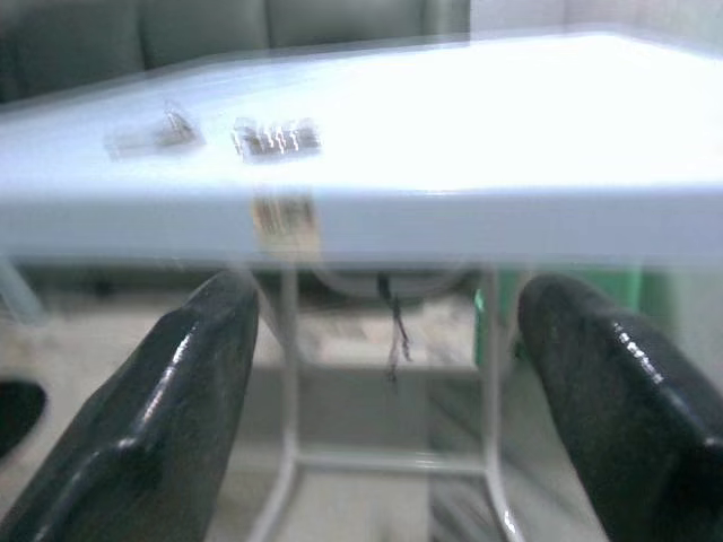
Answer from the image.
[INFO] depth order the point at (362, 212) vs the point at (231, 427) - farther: point at (362, 212)
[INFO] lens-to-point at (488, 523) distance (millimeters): 825
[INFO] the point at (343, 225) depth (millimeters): 215
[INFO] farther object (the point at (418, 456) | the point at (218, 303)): point at (418, 456)
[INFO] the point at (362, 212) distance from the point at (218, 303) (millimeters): 135
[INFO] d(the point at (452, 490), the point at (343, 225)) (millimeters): 830
